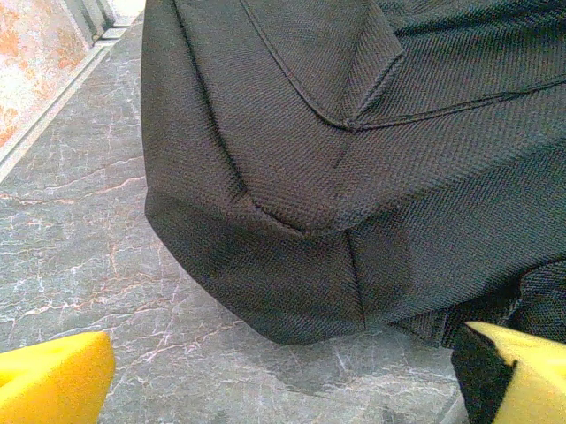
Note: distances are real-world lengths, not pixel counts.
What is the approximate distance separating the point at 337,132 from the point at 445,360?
0.364 feet

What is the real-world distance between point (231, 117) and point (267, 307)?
0.065m

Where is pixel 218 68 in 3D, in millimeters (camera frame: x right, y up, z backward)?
(-21, 52, -124)

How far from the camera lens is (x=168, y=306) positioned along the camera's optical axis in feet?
0.567

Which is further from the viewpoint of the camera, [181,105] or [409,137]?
[181,105]

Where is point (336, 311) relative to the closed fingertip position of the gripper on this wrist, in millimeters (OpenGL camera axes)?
(18, 1, -24)

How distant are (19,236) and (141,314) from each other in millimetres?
105

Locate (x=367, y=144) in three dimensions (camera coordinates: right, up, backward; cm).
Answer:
(2.5, 1.9, -9.6)

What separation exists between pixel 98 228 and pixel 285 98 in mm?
154

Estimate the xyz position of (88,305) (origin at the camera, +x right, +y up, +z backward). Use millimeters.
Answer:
(-98, -48, -177)

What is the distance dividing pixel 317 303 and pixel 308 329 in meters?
0.014

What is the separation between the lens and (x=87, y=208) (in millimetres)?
218

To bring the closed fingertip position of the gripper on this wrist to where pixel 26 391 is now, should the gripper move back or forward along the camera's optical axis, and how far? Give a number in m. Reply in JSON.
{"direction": "back", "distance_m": 0.029}

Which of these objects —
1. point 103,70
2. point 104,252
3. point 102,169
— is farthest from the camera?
point 103,70

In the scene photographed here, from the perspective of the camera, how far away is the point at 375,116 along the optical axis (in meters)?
0.101

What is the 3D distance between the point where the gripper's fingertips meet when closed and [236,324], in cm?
7.6

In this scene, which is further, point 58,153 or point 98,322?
point 58,153

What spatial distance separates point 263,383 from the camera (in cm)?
14.7

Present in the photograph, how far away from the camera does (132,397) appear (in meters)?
0.149

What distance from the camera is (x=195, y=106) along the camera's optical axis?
116 millimetres

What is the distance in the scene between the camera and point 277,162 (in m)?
0.096

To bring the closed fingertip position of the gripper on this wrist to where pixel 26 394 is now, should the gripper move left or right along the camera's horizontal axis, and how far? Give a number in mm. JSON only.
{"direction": "left", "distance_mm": 49}

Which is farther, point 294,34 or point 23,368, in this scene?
point 294,34

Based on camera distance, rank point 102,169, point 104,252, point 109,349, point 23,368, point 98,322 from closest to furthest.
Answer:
point 23,368 → point 109,349 → point 98,322 → point 104,252 → point 102,169

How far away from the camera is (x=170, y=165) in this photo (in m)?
0.109

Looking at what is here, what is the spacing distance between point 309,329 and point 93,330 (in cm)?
11.2

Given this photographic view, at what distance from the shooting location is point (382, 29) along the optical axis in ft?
0.378
